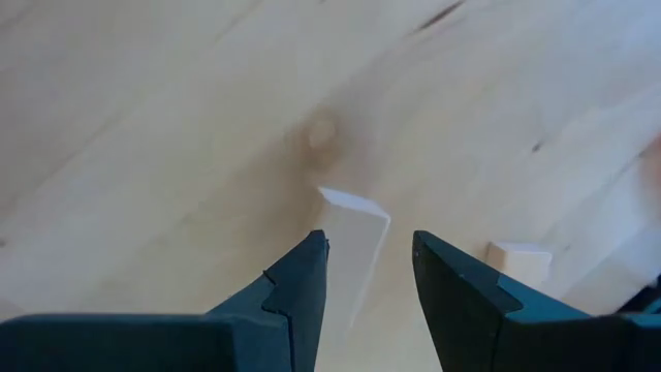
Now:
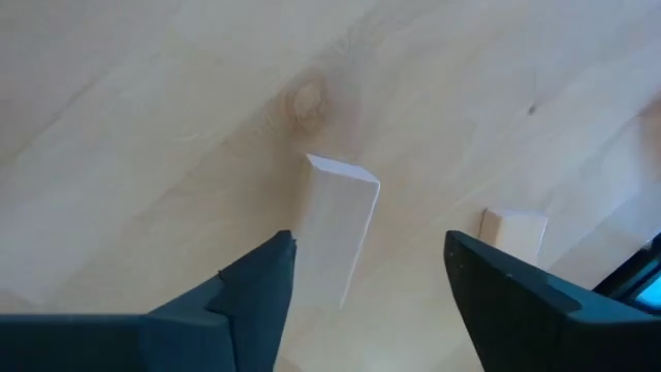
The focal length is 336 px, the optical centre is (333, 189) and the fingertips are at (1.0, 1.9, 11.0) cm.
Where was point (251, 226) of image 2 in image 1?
[262, 254]
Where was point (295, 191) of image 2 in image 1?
[306, 222]
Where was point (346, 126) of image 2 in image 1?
[357, 161]
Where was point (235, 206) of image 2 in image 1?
[248, 233]
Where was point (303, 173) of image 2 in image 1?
[314, 204]
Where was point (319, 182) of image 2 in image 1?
[331, 215]
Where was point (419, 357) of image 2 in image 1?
out of view
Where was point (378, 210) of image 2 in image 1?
[387, 243]
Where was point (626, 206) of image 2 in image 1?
[629, 244]
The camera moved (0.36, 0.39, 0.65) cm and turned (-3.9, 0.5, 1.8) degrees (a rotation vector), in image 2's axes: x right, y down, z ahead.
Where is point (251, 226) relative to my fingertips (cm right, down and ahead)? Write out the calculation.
Match in image 1: (262, 254)
Lens distortion: small
With the camera's turn undone = (262, 254) rotated by (3.9, -0.5, -1.8) degrees = (261, 233)
Parallax in x = 261 − 251 = 10 px
Pixels from centre = 261 − 333 = -72 px
Depth = (focal length × move right − pixels from centre × move ahead) ÷ parallax = (336 × 0.36 − (-72) × 0.65) ÷ 10 = (120.96 − (-46.8)) ÷ 10 = 167.76 ÷ 10 = 16.8 cm
Right of the camera = (x − centre x) × depth ÷ focal length = (251 − 333) × 16.8 ÷ 336 = -4.1 cm
Down from the camera = (y − centre y) × depth ÷ focal length = (226 − 189) × 16.8 ÷ 336 = 1.9 cm
From the fingertips = (right, down, depth) − fingertips = (-4.1, 1.9, 16.8) − (1.0, 1.9, 11.0) = (-5.1, 0.0, 5.8) cm
Between the fingers? no
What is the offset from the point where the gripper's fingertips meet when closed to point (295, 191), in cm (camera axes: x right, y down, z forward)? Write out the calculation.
Match in image 1: (306, 222)
Lens distortion: small
With the camera's turn undone = (306, 222) rotated by (3.9, -0.5, -1.8) degrees = (304, 200)
Parallax in x = 304 − 295 = 9 px, too small to triangulate
Depth ≈ 16.1 cm
Right of the camera = (x − centre x) × depth ÷ focal length = (295 − 333) × 16.1 ÷ 336 = -1.8 cm
Down from the camera = (y − centre y) × depth ÷ focal length = (191 − 189) × 16.1 ÷ 336 = 0.1 cm
From the fingertips = (right, down, depth) − fingertips = (-1.8, 0.1, 16.1) − (1.0, 1.9, 11.0) = (-2.8, -1.8, 5.1) cm
Between the fingers? no
